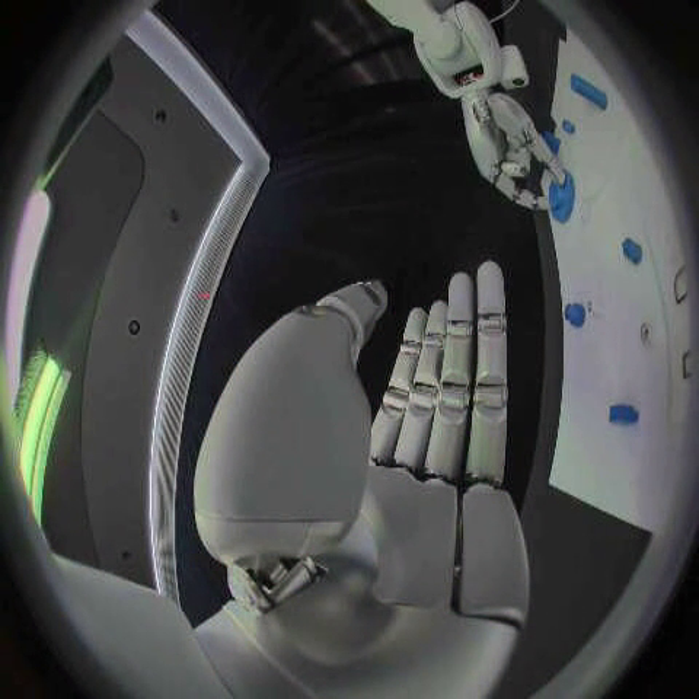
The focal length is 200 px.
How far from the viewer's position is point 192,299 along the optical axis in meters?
1.012

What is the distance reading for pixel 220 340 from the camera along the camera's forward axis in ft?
3.234

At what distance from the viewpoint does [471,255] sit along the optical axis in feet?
1.853

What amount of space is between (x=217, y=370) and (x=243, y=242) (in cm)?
69.3

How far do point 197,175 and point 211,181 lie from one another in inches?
4.68

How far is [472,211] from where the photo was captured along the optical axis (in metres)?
0.588

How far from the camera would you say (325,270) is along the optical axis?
2.583 feet

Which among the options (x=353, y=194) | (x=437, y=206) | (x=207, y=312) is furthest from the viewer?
(x=207, y=312)

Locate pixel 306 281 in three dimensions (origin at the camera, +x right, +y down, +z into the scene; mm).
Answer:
(-199, -236, 815)

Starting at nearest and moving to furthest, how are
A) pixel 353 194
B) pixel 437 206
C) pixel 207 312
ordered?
pixel 437 206, pixel 353 194, pixel 207 312

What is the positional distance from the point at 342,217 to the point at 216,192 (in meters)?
1.051

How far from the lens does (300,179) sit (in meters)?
1.045

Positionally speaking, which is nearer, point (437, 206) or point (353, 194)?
point (437, 206)

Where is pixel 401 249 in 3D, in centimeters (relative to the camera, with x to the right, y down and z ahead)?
(17.5, -29.4, 67.3)

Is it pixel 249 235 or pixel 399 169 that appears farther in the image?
pixel 249 235

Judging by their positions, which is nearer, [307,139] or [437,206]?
[437,206]

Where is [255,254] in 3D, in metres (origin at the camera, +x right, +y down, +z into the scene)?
(-0.571, -0.454, 1.030)

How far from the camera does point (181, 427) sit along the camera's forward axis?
38.22 inches

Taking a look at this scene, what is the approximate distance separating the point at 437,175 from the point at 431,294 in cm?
48.0

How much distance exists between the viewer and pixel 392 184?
0.756 m

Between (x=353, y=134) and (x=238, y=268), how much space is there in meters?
0.992

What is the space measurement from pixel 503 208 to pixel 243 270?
4.287 feet

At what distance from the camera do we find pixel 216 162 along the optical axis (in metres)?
0.980
